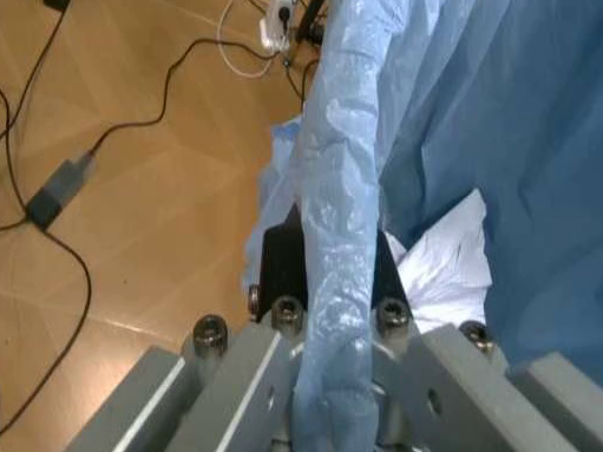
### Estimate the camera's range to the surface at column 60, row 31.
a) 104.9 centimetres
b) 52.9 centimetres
a) 104.9 centimetres

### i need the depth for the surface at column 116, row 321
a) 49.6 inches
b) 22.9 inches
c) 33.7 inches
c) 33.7 inches

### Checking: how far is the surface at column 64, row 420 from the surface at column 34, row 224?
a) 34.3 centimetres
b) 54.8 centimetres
a) 34.3 centimetres

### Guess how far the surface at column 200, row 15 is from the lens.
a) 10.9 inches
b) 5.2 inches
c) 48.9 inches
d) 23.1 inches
c) 48.9 inches

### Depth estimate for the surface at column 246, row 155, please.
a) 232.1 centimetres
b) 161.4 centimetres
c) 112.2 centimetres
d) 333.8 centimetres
c) 112.2 centimetres

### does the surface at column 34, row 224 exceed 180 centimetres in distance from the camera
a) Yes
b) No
b) No

